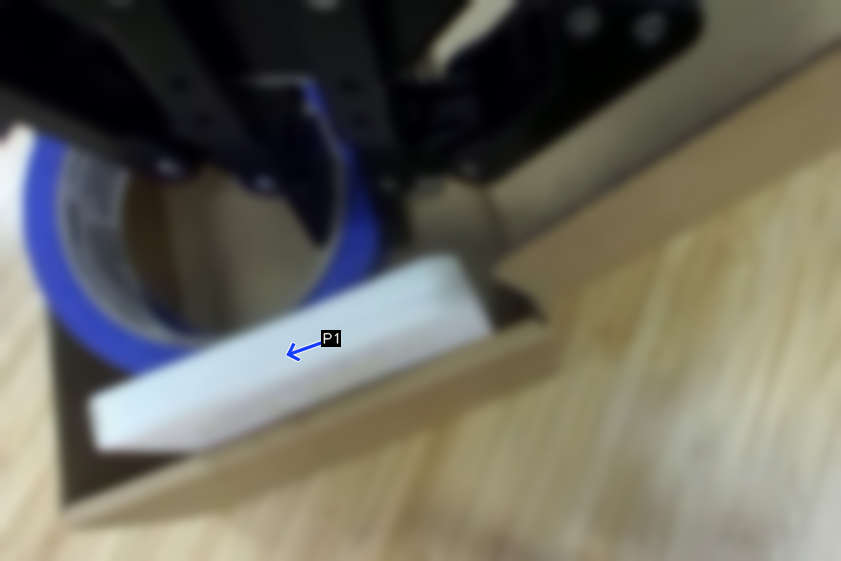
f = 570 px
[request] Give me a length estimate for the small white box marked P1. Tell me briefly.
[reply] Maybe 9.5 centimetres.
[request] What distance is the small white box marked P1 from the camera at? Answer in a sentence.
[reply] That's 13.5 centimetres.
